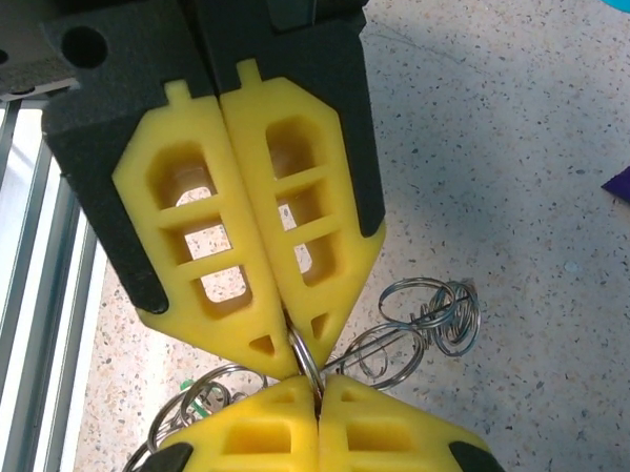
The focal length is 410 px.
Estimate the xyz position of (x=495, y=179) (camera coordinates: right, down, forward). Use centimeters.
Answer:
(11.5, -3.6, 26.2)

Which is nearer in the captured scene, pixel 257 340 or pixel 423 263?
pixel 257 340

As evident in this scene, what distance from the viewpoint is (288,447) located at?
0.067 m

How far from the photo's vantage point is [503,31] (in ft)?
0.969

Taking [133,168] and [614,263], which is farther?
[614,263]

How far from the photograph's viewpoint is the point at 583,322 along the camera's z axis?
0.770 ft

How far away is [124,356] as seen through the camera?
0.233 meters

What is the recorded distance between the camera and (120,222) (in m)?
0.069

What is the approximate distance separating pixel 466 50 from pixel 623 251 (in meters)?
0.167

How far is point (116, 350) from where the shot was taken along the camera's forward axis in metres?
0.234

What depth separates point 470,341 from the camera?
232 millimetres

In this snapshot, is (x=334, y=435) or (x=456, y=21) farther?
(x=456, y=21)

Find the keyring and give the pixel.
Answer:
(450, 313)

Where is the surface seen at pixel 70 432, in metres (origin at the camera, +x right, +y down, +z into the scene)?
(-0.134, 0.108, 0.221)

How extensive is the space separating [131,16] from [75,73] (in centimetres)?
1.2

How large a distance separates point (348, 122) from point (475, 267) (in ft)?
0.639

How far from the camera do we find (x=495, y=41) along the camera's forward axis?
293mm

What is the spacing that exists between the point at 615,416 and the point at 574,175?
0.143 metres
